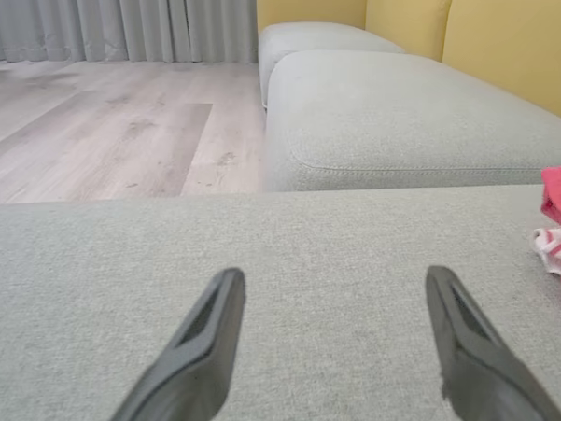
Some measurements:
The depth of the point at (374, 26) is 2422 mm.
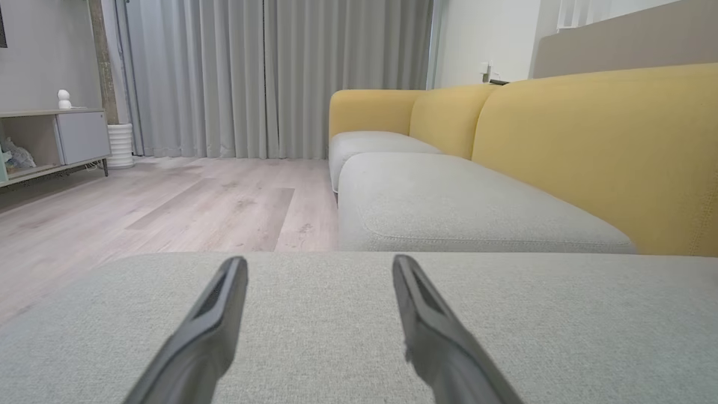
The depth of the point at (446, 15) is 3262 mm.
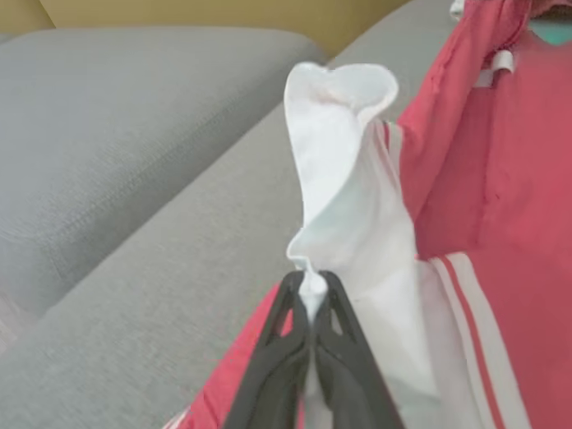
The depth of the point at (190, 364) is 204 mm.
